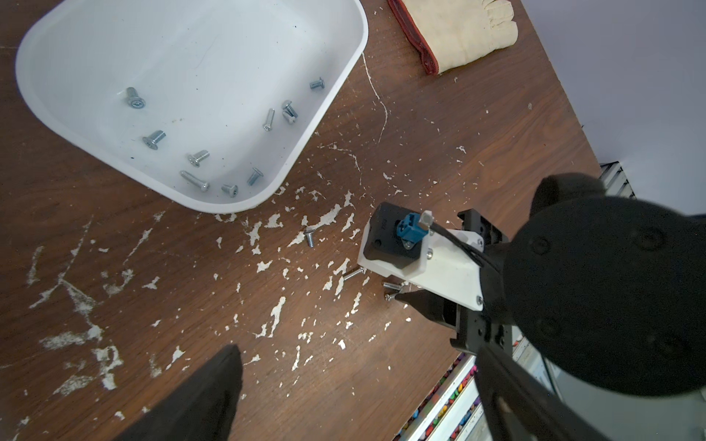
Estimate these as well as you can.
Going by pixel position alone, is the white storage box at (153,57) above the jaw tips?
Yes.
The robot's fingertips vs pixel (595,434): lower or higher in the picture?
In the picture, the robot's fingertips appear higher than pixel (595,434).
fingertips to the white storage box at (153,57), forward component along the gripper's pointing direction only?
193 mm ahead.
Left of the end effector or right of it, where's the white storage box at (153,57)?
left
